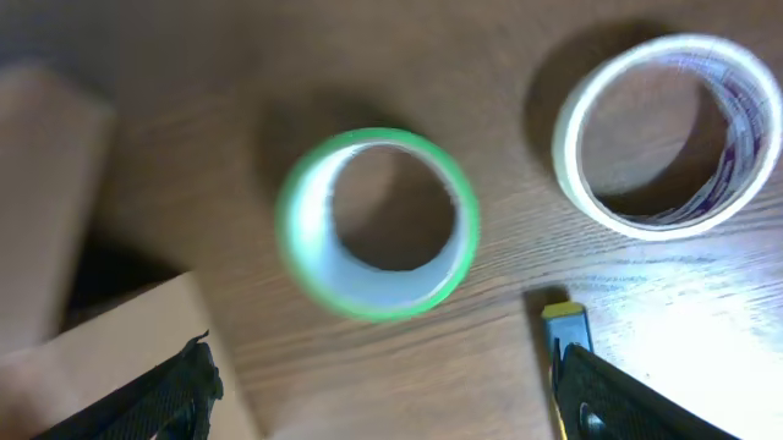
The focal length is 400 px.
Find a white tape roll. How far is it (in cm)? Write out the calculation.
Position in the image: (732, 122)
Edges: (626, 51), (713, 225)
Span in pixels = √((713 - 626)² + (225 - 51)²) = 195 px
Physical span ≈ 9.4 cm
Depth = focal length × physical span / span in pixels = 400 × 9.4 / 195 = 19.3 cm
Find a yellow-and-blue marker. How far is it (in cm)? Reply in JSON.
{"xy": [565, 333], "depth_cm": 21.9}
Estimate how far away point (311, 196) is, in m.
0.230
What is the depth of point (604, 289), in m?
0.227
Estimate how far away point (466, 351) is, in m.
0.246
